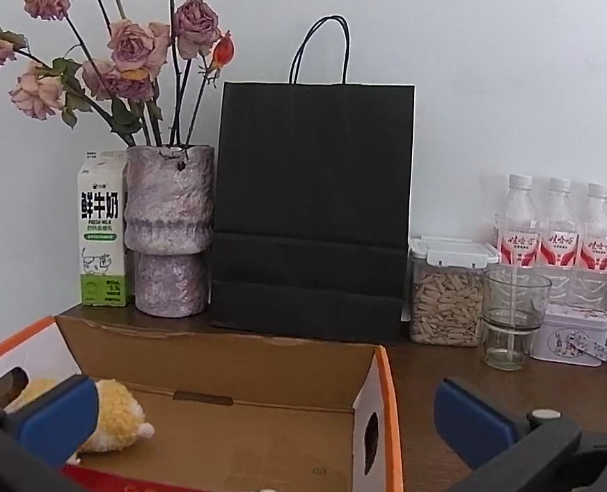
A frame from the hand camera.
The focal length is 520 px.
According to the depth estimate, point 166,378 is 481mm from the camera.
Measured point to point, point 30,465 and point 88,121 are 837mm apart.
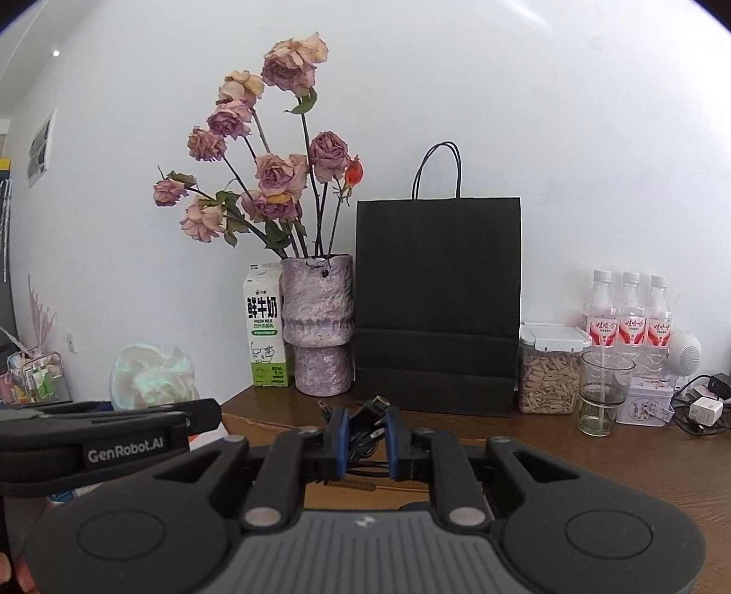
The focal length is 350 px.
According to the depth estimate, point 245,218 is 588mm from the camera.
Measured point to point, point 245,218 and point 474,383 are 474mm apart.
